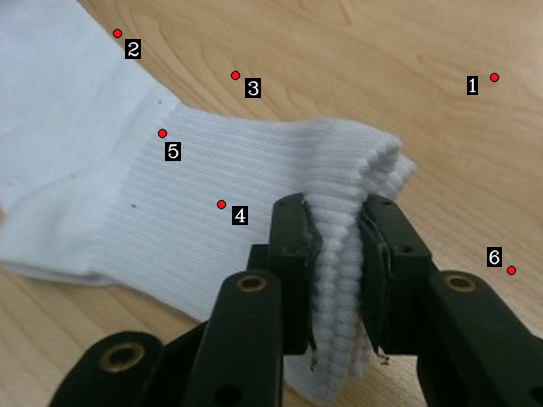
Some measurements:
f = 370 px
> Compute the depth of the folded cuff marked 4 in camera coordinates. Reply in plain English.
Estimated at 12.6 centimetres.
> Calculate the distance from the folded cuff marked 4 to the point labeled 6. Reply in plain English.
About 10.5 centimetres apart.
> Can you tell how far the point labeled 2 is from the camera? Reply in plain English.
Maybe 20.0 centimetres.
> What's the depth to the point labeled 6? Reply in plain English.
The depth is 12.5 centimetres.
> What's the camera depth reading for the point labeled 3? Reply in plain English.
Looks like 17.7 centimetres.
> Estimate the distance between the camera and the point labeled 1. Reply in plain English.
Maybe 15.6 centimetres.
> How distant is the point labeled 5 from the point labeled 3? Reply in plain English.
About 4.6 centimetres, straight-line.
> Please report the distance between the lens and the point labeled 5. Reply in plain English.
Somewhere near 15.9 centimetres.
